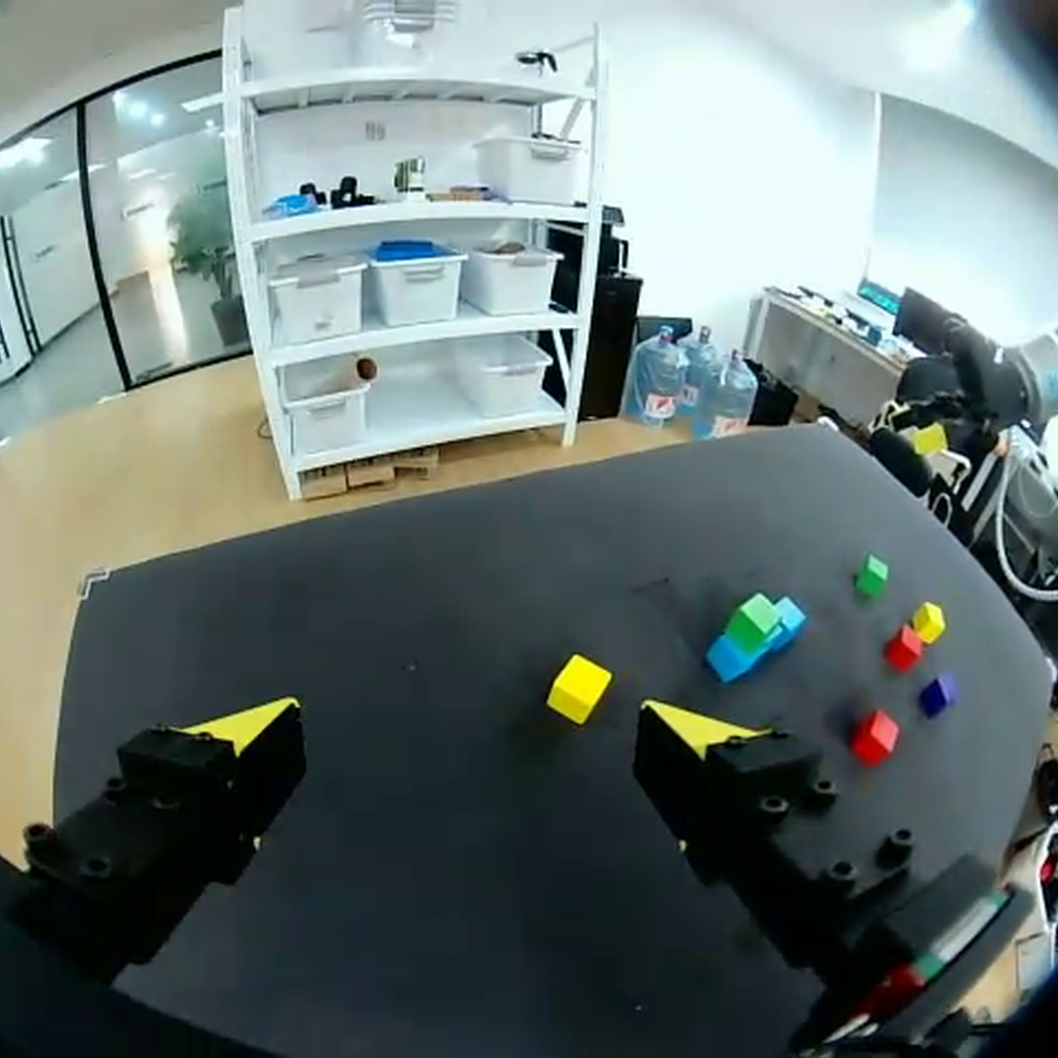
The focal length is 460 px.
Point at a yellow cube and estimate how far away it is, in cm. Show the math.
Location: (583, 682)
Edges: (563, 713), (593, 663)
Span in pixels = √((593 − 563)² + (713 − 663)²) = 58 px
True span ≈ 3.9 cm
Distance = focal length × true span ÷ span in pixels = 460 × 3.9 ÷ 58 = 30.9 cm
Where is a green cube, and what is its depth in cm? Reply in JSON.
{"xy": [752, 622], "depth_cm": 28.7}
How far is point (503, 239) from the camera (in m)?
1.62
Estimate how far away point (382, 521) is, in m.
0.44
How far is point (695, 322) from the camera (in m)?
2.14
